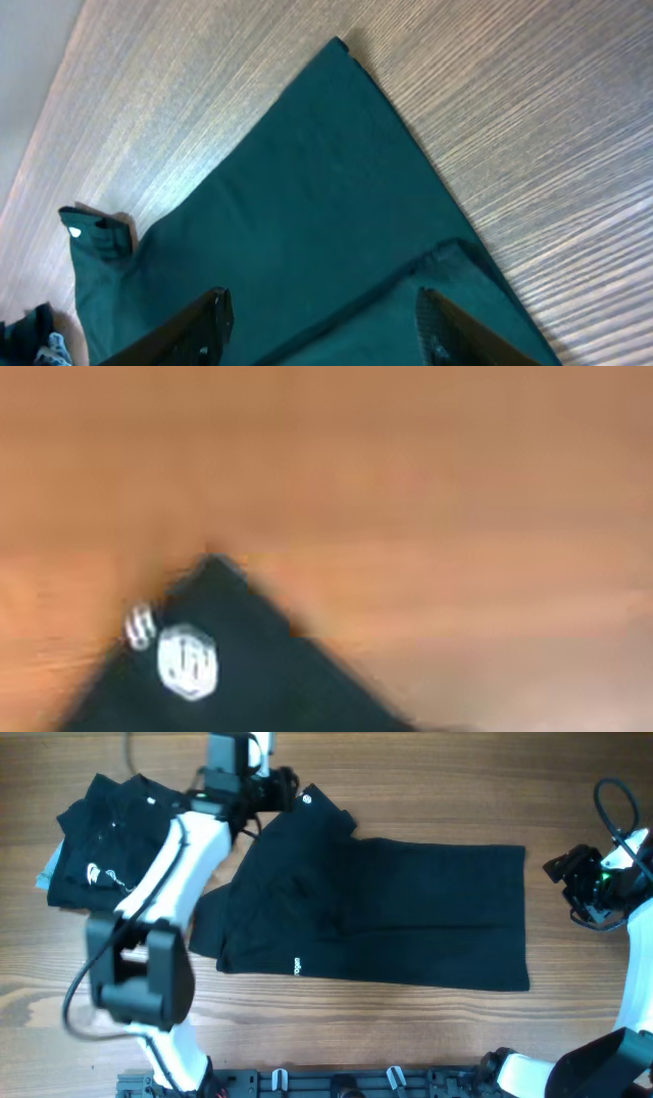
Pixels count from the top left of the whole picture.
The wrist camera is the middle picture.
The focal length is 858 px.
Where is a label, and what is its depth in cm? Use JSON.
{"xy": [188, 667], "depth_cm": 26.9}
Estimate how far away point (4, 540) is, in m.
0.264
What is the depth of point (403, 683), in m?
0.295
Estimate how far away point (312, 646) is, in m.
0.286
